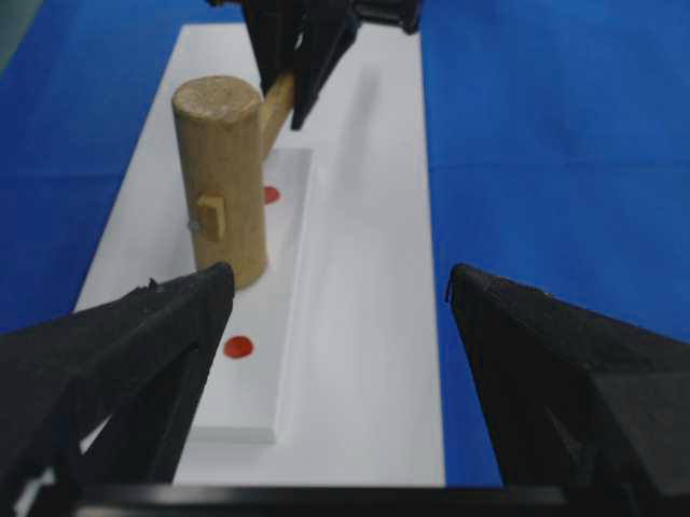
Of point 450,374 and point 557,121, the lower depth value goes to point 450,374.
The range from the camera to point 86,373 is 9.4cm.
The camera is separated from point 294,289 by 40.5cm.
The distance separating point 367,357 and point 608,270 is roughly 16.3cm.
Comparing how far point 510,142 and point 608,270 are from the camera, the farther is point 510,142.
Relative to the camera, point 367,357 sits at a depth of 39.0cm.
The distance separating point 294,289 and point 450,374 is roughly 10.2cm.
